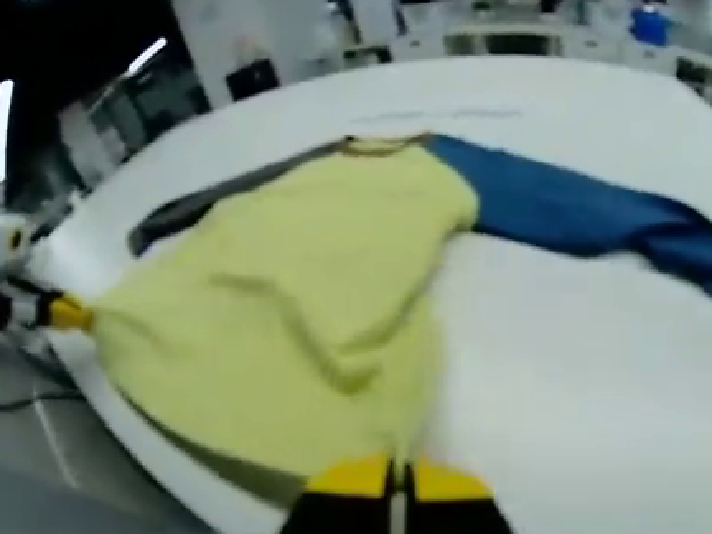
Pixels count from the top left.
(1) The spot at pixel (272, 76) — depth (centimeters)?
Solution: Roughly 254.1 cm.
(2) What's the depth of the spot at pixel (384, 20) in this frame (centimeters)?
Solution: Roughly 207.0 cm.
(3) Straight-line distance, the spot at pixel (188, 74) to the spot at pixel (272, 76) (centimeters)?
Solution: Close to 215.2 cm.
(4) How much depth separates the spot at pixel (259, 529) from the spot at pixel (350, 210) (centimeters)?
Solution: 16.9 cm.
